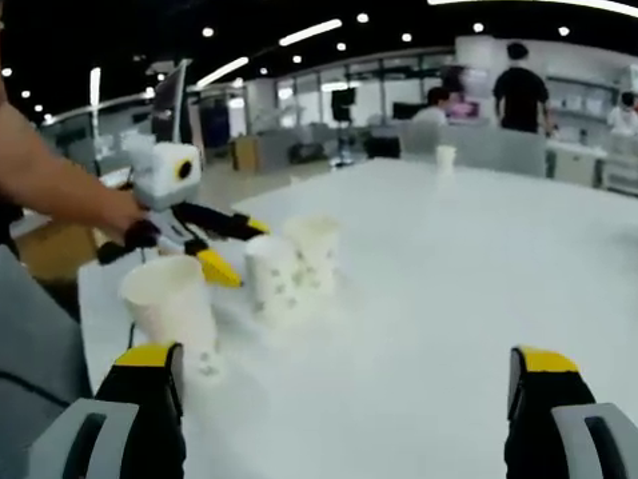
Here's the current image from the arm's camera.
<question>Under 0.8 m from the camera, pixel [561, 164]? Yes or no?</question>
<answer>no</answer>
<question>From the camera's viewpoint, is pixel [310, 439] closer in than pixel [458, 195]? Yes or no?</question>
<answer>yes</answer>
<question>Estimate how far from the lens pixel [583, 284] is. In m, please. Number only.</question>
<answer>0.253</answer>
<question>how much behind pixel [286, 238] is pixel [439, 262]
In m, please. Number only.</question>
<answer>0.068</answer>
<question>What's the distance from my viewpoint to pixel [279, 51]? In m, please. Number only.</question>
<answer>4.845</answer>
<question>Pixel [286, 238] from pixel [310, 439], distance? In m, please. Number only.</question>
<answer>0.205</answer>
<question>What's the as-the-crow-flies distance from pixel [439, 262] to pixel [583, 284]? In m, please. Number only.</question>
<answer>0.223</answer>
